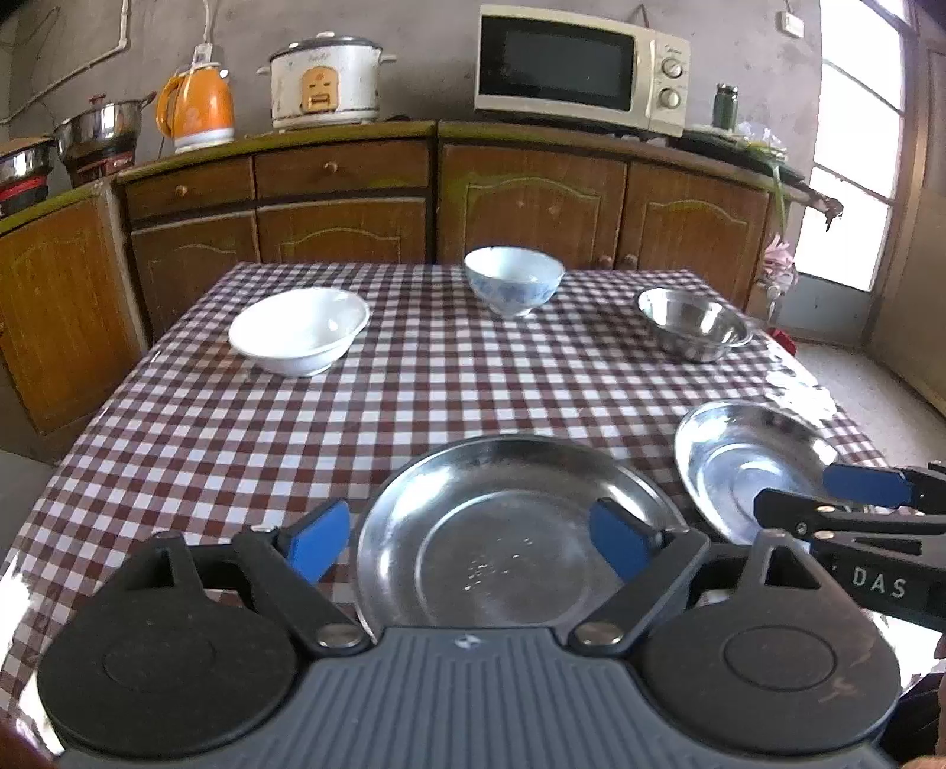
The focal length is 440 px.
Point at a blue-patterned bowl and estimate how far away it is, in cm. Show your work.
Location: (514, 292)
Opposite edges: (468, 281), (559, 281)
Span in pixels = 559 - 468 = 91 px
Actual span ≈ 11.2 cm
Depth = focal length * actual span / span in pixels = 440 * 11.2 / 91 = 54.2 cm
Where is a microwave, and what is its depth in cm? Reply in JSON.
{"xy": [543, 62], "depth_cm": 69.3}
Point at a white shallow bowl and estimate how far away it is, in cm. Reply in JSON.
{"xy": [297, 332], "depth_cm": 47.1}
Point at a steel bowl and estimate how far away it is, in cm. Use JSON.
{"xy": [701, 319], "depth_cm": 55.2}
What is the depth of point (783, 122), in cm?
101.0
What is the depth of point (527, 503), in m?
0.32
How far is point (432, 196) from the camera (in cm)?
81.2
